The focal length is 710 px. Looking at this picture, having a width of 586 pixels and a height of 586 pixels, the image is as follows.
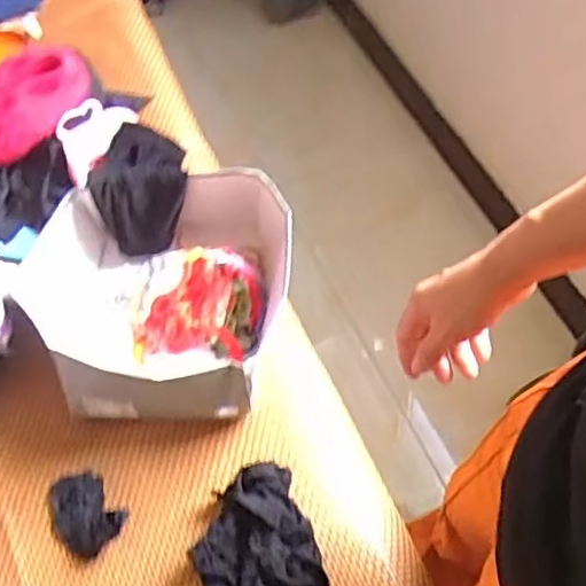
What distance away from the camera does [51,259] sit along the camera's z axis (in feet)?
3.08

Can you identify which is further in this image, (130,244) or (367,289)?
(367,289)

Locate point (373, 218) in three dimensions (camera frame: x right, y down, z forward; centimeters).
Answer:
(18.2, -16.8, 169.1)

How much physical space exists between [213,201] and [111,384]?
34.5cm

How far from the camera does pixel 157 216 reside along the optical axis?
91.6 centimetres

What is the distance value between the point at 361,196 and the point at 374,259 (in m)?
0.21

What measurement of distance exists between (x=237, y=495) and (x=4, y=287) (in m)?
0.42

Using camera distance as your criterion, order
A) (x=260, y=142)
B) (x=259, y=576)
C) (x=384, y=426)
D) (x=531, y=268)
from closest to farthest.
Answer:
(x=531, y=268) < (x=259, y=576) < (x=384, y=426) < (x=260, y=142)

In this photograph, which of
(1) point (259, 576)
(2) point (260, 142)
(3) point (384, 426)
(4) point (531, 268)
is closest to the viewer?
(4) point (531, 268)

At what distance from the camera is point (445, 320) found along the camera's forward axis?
0.53 metres

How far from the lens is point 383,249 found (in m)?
1.62

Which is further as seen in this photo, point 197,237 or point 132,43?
point 132,43

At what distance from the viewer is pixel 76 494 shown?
2.599 ft

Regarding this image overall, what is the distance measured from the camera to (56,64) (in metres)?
1.08

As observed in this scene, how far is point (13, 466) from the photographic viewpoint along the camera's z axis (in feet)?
2.67

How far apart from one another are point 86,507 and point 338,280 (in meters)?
0.91

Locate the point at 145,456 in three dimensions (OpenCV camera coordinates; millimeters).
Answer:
(-174, 193, 810)

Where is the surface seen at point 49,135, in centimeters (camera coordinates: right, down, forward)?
(-36.5, -23.5, 106.5)

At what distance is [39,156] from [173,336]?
0.42m

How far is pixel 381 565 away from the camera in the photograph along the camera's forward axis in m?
0.75

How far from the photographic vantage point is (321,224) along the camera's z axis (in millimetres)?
1655

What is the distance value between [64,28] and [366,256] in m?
0.77
